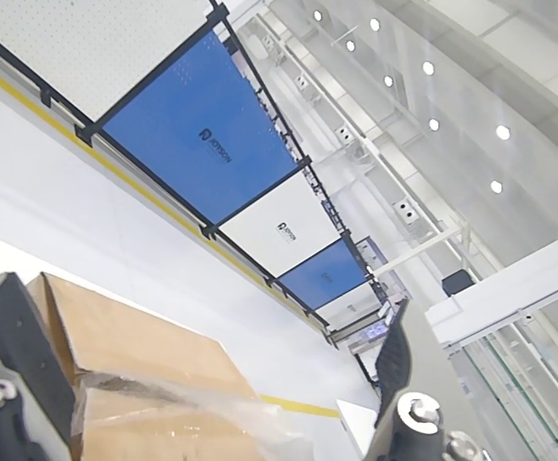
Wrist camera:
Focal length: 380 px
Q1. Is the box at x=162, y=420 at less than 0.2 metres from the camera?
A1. nope

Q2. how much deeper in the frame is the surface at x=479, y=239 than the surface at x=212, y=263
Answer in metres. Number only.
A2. 2.97

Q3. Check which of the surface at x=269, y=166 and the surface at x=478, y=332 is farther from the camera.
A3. surface at x=478, y=332

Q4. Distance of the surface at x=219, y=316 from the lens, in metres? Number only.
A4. 2.86

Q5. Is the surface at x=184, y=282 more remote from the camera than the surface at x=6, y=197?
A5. yep

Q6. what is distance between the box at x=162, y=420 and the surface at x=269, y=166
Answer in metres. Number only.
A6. 3.16

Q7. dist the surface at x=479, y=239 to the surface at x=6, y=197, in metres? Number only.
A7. 6.45

